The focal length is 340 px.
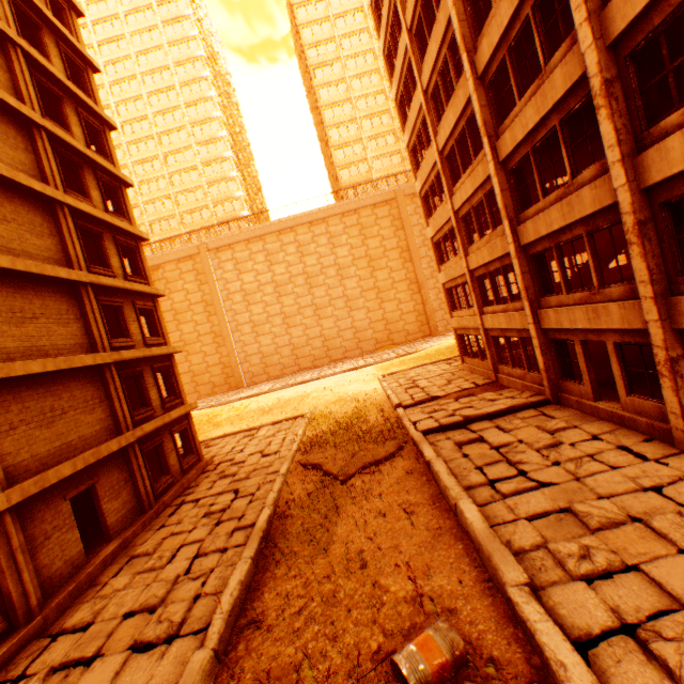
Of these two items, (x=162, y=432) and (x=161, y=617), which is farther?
(x=162, y=432)

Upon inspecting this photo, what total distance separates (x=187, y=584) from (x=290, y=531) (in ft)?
8.95

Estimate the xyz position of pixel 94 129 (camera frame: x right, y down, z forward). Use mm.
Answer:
(-12038, -10322, 16641)

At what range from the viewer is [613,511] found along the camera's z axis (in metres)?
6.27

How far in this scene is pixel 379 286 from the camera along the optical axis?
42.2 meters

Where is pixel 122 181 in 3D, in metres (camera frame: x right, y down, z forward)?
(-11.10, -8.13, 17.28)

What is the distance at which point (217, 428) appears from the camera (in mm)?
26734

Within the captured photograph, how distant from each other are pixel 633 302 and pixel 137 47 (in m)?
70.6

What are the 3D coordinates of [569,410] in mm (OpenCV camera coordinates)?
(7549, 2291, 11367)

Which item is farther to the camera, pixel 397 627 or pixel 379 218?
pixel 379 218

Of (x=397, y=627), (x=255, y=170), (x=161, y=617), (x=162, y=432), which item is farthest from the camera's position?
(x=255, y=170)

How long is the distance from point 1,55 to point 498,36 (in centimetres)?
1690

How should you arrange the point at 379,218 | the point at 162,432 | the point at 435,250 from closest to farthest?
the point at 162,432
the point at 435,250
the point at 379,218

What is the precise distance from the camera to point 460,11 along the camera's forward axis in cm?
1191

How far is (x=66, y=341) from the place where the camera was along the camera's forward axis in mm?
11609

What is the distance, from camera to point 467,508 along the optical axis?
24.2 feet

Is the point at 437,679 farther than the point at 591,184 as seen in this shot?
No

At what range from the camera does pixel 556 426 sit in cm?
1029

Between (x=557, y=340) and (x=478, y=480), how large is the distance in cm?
624

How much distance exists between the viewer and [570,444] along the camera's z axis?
927 centimetres

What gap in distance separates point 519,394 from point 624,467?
6.57 metres

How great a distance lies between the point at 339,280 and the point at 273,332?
34.4 feet

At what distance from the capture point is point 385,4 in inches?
743
